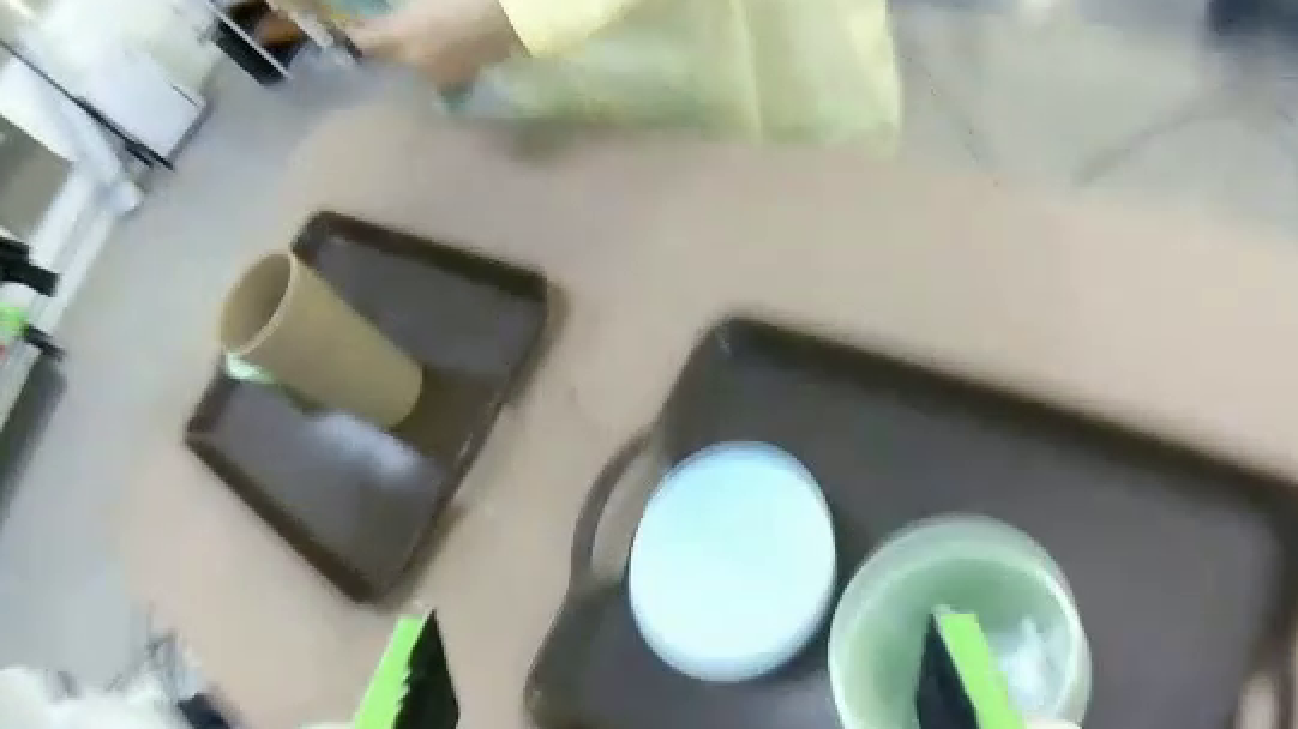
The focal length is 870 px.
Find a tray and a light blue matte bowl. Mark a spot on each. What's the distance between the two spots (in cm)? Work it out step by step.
Tray: pixel (1186, 550), depth: about 39.1 cm
Light blue matte bowl: pixel (735, 562), depth: about 44.5 cm
Offset in the image plane: about 23.3 cm
Depth offset = 44.5 - 39.1 = 5.4 cm
Total distance = sqrt(offset in the image plane^2 + depth offset^2) = sqrt(23.3^2 + 5.4^2) = 23.9 cm
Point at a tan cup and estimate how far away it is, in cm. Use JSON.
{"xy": [286, 322], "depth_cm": 54.8}
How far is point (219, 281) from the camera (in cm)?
264.1
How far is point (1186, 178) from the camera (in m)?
1.371
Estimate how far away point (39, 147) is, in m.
2.707
